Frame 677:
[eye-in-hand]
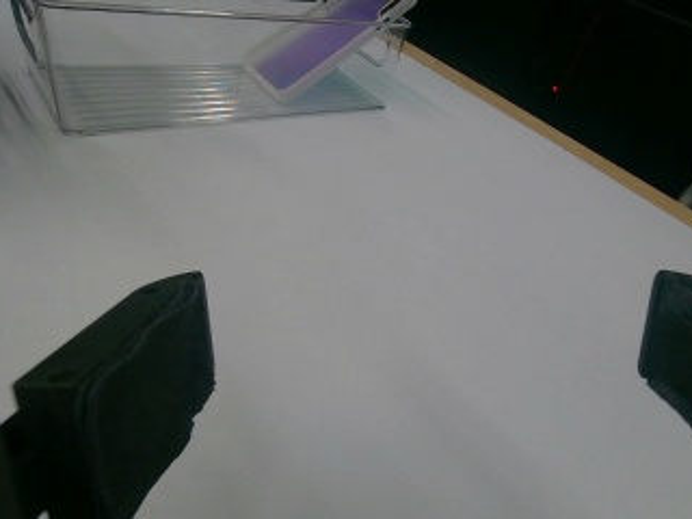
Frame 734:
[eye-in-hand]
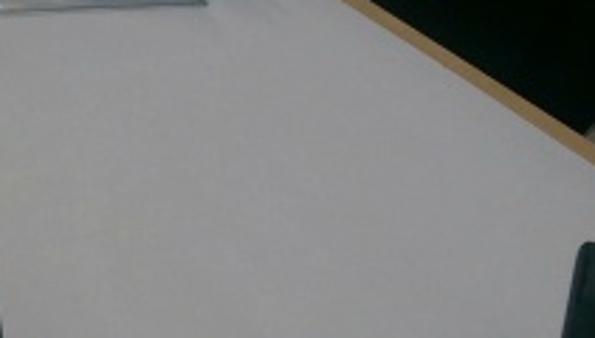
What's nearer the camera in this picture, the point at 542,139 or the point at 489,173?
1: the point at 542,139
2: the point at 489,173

2

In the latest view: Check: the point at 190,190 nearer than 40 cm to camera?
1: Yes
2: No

1

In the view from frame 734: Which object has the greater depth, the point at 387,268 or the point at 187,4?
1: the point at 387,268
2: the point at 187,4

2

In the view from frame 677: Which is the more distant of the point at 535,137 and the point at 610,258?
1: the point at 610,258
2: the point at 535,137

2

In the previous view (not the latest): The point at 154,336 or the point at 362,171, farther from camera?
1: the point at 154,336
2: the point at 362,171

2

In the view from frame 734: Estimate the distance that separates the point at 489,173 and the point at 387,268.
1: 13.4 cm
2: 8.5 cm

1

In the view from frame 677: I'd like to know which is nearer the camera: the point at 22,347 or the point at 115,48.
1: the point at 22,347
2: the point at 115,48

1

